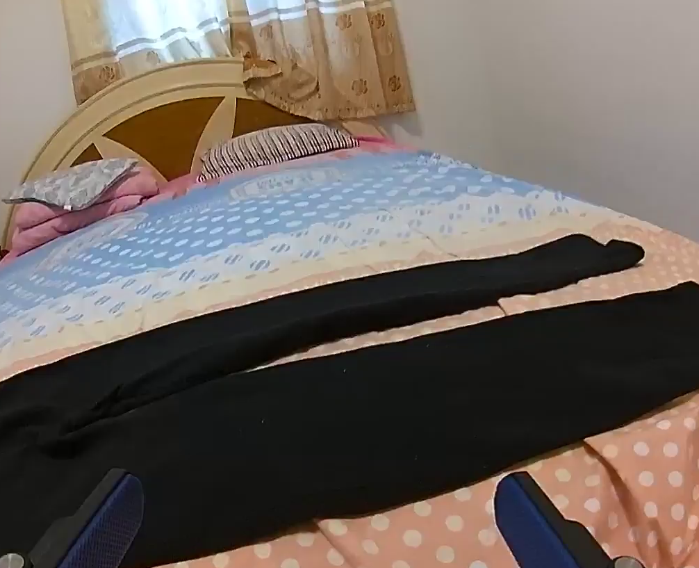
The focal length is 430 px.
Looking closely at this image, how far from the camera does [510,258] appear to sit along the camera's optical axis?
1.594 ft

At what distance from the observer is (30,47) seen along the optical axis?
4.436ft

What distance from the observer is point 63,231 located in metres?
1.243

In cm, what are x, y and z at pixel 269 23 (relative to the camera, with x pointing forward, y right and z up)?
(165.9, -32.7, 118.8)

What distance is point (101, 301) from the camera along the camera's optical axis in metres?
0.580

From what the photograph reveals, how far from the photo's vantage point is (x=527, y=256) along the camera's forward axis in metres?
0.483

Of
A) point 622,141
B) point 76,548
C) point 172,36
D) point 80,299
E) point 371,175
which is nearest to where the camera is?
point 76,548

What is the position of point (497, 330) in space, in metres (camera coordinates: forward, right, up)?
(0.323, 0.117, -0.034)

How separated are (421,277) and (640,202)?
1.256m

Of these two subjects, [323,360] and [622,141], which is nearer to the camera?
[323,360]

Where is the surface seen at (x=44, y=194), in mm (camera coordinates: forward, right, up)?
(1218, -1052, 364)

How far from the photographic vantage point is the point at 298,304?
437 millimetres

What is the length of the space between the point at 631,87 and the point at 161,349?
1.507 m

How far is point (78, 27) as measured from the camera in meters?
1.389

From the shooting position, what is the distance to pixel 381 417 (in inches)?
10.29

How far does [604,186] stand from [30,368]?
5.726 ft

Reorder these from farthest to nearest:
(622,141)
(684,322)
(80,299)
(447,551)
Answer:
(622,141)
(80,299)
(684,322)
(447,551)

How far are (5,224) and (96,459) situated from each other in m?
1.979

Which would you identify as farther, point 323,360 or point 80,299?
point 80,299

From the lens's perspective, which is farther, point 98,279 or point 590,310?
point 98,279

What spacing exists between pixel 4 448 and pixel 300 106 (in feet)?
5.779

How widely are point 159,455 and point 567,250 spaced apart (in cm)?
47.7

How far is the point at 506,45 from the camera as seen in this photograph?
1695 mm
